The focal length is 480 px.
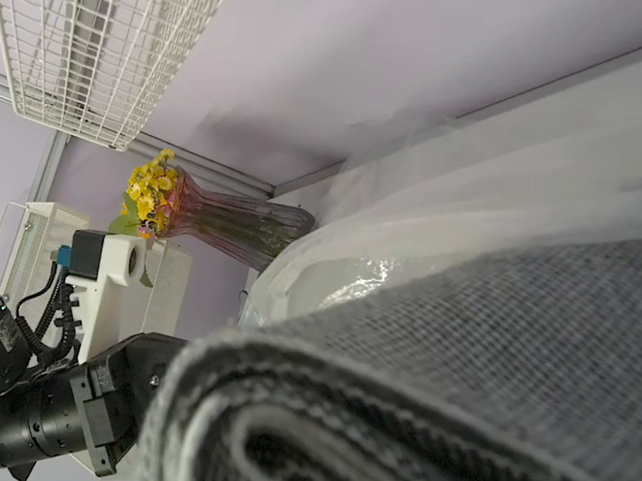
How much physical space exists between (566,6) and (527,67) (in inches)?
2.68

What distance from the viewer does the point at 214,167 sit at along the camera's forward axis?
81.7 cm

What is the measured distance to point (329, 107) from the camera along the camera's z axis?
0.584 m

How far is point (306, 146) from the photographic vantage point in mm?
695

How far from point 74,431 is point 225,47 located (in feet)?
1.244

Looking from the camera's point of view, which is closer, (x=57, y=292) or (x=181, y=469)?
(x=181, y=469)

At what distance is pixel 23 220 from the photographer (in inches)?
25.68

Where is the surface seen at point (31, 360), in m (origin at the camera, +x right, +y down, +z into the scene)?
(-0.225, 0.089, 0.331)

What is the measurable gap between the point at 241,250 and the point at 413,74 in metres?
0.283

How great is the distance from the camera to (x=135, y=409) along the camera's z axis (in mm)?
314

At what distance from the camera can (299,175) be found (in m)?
0.803

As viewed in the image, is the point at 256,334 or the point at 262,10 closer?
the point at 256,334

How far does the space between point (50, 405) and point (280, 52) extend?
1.234 ft

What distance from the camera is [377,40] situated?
1.503 feet

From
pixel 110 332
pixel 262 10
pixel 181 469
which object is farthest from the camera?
pixel 262 10

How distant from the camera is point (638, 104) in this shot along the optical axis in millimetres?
391

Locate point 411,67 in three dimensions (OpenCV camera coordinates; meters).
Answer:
(0.077, -0.153, 0.491)
